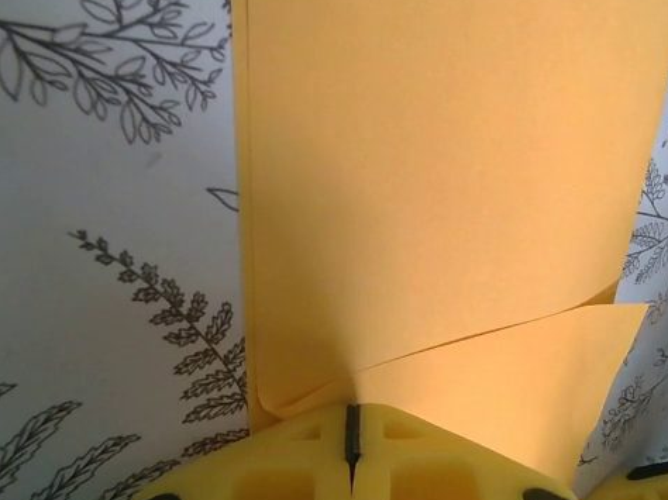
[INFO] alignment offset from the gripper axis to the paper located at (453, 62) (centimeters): right by 2, up by 6
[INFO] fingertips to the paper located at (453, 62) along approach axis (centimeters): 2
